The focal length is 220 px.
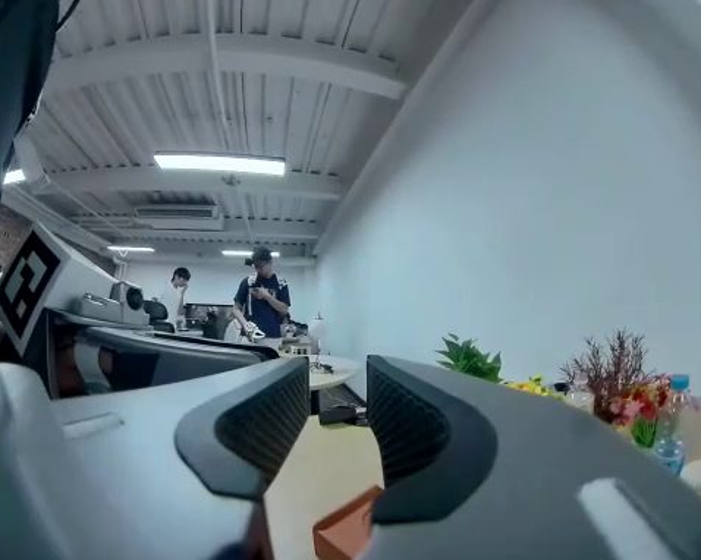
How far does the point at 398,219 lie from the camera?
1729mm

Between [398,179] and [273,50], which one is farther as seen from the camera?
[398,179]

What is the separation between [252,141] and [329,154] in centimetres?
87.4

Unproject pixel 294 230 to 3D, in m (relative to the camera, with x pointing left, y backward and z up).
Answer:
(1.087, -4.085, 0.934)

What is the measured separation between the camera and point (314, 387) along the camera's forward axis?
115.9 cm

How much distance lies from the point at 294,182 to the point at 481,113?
2243mm

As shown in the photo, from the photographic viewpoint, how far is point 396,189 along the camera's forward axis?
1.721 metres

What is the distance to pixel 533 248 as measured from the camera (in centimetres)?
74.9

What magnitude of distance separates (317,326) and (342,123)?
6.166 ft

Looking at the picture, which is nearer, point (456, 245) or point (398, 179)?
point (456, 245)

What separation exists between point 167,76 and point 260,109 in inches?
34.17

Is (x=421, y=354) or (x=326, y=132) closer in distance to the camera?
(x=421, y=354)

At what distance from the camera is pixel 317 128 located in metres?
1.876

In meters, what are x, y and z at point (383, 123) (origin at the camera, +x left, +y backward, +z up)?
(-0.293, -1.590, 1.315)

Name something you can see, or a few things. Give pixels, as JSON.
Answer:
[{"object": "box", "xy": [345, 528]}]

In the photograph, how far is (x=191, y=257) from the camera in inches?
161.58

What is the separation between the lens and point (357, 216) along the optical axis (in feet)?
8.490

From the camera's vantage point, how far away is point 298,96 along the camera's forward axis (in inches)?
58.25
